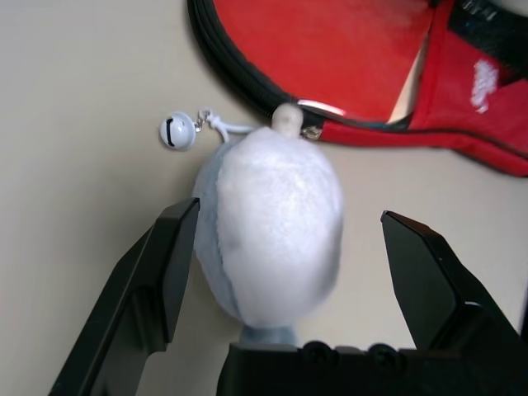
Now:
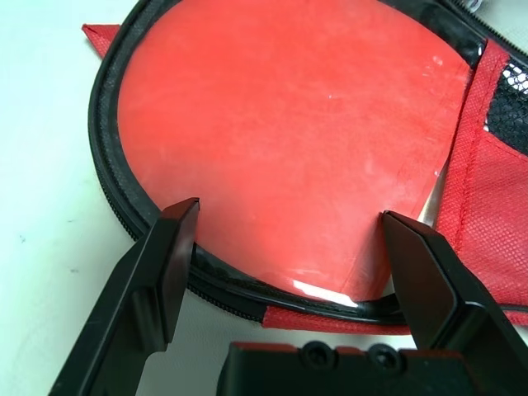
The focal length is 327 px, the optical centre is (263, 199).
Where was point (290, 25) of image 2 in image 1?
out of view
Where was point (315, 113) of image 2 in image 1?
out of view
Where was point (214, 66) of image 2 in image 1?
out of view
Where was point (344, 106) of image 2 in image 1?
out of view
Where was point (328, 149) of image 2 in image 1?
out of view
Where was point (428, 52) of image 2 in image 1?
out of view
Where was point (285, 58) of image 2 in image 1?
out of view
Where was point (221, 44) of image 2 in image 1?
out of view
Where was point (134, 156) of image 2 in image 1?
out of view
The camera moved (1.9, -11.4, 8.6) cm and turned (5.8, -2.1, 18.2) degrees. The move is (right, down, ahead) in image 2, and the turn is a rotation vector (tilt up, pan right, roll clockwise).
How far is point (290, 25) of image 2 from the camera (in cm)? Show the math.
In image 1: out of view, so can't triangulate
Depth ≈ 17.0 cm
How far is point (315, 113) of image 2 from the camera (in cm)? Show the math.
In image 1: out of view, so can't triangulate
Depth ≈ 15.2 cm
